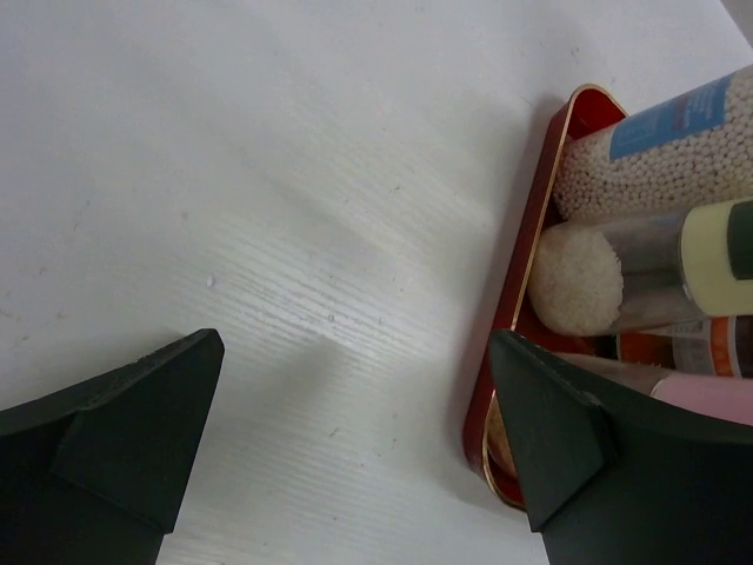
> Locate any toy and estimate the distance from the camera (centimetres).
Can't see any toy
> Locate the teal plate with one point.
Not in the image
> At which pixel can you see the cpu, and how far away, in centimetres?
No cpu visible
